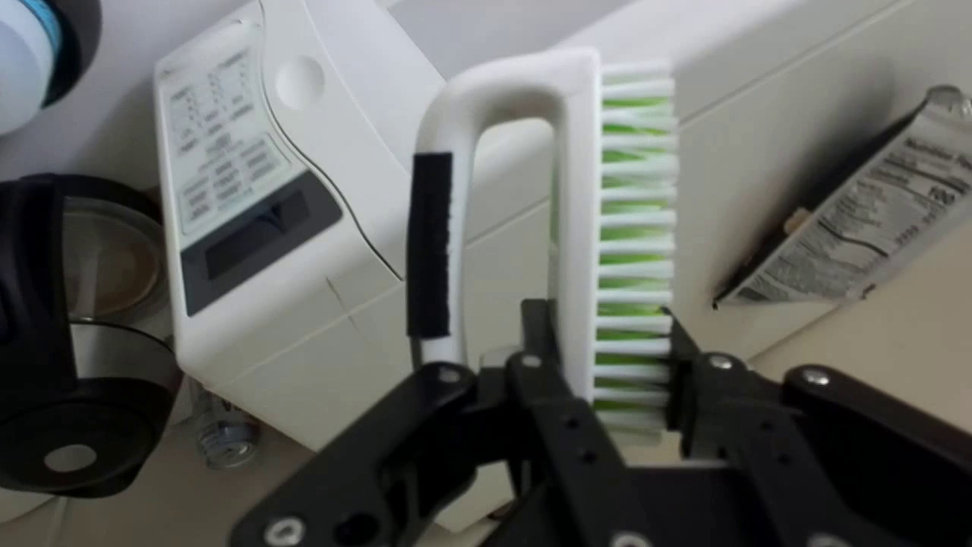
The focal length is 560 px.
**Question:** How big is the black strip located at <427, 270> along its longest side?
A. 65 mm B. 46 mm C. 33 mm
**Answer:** B

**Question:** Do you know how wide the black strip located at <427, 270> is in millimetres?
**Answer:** 10 mm

